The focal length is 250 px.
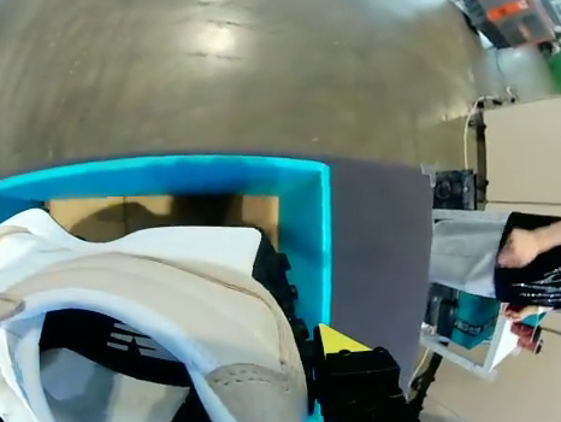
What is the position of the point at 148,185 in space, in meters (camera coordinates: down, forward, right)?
(-0.030, 0.244, -0.140)

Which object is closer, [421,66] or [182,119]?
[182,119]

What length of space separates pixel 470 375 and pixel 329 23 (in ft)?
8.29

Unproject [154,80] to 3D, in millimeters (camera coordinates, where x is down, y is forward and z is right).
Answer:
(-636, 996, -609)

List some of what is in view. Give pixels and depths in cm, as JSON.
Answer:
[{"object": "lifted shoe", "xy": [137, 286], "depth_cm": 7.1}, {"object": "shoebox", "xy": [311, 214], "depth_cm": 24.2}]

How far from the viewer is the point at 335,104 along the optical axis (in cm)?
126.4

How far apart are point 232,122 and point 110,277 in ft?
3.73

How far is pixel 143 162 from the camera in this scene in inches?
6.92

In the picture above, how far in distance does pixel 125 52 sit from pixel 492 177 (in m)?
2.60

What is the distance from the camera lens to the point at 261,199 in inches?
13.40

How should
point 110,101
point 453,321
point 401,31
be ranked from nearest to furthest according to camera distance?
point 110,101, point 453,321, point 401,31

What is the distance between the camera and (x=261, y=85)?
1147mm

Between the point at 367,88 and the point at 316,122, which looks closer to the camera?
the point at 316,122

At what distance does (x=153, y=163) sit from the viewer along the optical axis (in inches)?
7.03

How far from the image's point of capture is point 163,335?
0.06 m

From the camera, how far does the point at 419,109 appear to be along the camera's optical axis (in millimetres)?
1460

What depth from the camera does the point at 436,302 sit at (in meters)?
1.17

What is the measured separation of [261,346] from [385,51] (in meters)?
1.90
